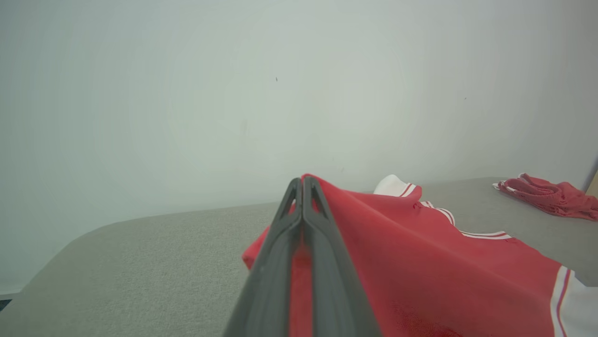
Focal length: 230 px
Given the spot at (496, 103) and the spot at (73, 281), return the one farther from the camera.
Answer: the spot at (496, 103)
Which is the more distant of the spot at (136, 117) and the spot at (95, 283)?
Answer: the spot at (136, 117)
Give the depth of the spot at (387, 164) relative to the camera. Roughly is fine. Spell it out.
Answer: twenty-seven inches
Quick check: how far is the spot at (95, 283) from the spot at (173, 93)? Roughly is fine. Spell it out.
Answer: sixteen inches
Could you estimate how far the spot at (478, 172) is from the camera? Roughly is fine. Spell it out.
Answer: thirty-one inches
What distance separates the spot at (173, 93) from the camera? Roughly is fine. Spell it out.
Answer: twenty inches
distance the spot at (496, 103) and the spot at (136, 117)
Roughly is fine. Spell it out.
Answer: forty-one inches
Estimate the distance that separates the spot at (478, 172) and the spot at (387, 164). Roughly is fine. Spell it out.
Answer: fifteen inches
